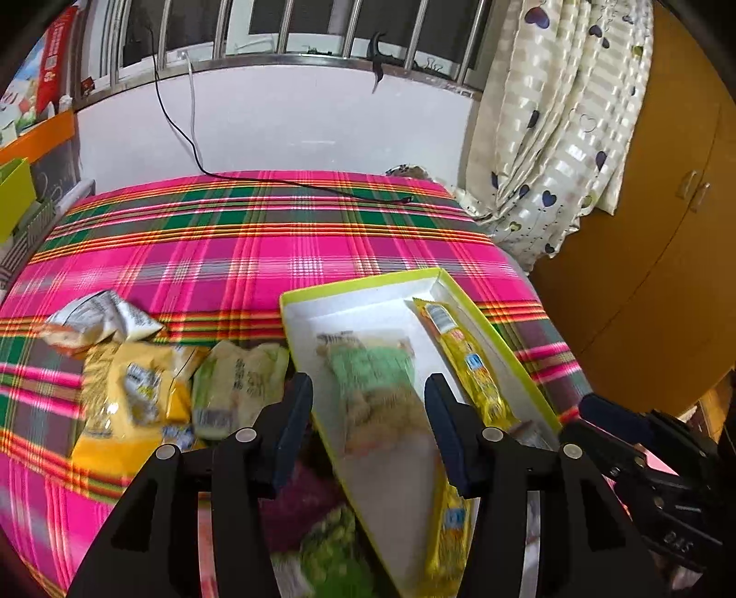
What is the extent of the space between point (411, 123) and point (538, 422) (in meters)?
0.65

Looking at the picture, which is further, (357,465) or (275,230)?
(275,230)

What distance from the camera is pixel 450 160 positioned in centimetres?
64.8

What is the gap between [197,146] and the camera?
478mm

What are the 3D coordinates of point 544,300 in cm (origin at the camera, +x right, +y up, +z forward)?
(66.6, 3.1, 90.7)

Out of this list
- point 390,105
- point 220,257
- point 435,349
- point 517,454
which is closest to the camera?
point 517,454

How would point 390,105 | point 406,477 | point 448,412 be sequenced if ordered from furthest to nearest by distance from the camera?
point 390,105 → point 406,477 → point 448,412

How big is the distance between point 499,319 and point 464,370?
0.11 meters

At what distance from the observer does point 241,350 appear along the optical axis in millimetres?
185

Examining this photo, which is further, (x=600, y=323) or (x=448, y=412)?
(x=600, y=323)

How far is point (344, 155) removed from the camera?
593 millimetres

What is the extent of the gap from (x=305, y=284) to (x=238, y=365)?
0.11m

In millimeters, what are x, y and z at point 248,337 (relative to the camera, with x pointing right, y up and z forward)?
(-93, -22, 210)

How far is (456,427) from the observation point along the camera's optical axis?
0.08 metres

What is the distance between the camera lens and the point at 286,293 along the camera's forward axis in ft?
0.66

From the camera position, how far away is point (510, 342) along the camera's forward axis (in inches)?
10.16

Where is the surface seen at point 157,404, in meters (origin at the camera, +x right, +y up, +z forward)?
(-0.125, -0.057, 0.129)

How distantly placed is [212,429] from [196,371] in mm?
44

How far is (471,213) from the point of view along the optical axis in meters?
0.68

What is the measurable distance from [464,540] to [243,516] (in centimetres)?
13.4

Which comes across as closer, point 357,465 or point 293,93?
point 357,465

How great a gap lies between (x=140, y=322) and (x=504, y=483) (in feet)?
0.76

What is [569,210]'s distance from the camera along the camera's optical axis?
645 mm
